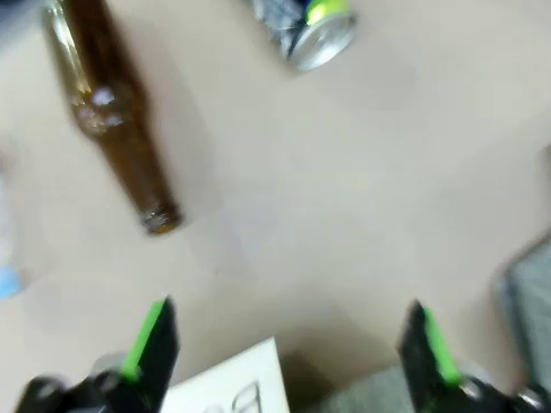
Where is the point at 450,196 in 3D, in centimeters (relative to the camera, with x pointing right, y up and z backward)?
(10.7, 0.7, -23.4)

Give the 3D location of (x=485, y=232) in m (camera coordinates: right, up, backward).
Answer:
(0.132, -0.015, -0.232)

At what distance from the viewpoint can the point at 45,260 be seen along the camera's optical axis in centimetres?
25.4

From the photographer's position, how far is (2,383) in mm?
250

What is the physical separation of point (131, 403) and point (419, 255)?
0.618 feet

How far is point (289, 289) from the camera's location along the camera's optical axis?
9.35 inches

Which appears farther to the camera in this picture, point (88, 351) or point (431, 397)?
point (88, 351)

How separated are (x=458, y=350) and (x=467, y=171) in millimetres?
111

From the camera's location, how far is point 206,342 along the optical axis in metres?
0.239

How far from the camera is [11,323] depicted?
25.3 centimetres

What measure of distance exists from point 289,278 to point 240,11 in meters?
0.180

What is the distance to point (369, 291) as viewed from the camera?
233mm

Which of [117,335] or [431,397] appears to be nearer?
[431,397]

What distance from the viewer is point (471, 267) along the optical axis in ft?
0.757

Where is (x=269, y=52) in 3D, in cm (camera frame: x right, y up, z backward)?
(-0.3, 10.0, -25.2)

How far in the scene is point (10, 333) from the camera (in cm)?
25.3

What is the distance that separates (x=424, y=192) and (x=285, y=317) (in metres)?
0.112

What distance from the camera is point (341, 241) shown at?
236 millimetres

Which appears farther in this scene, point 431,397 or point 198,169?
point 198,169

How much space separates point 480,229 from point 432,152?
0.056 m

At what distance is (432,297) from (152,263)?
0.175m
